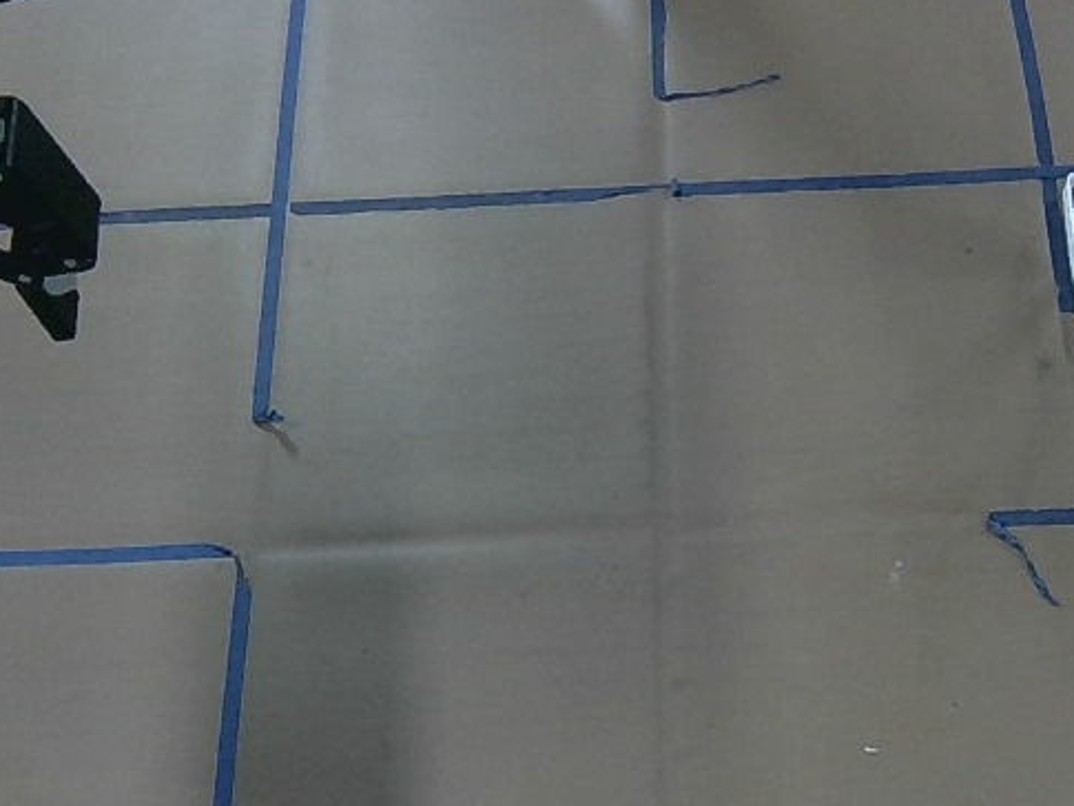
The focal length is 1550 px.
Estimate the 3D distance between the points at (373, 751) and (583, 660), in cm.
12.5
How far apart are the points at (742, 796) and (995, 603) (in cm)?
18.0
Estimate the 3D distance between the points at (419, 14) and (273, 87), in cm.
11.1
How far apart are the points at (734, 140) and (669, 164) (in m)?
0.045
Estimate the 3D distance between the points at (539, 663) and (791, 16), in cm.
48.5
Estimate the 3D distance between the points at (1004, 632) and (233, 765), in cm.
42.8
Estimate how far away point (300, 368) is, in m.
0.944
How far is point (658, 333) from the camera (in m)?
0.942
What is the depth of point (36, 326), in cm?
97.1
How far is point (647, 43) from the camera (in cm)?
103.4
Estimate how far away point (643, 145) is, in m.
0.999
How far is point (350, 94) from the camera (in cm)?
103.3
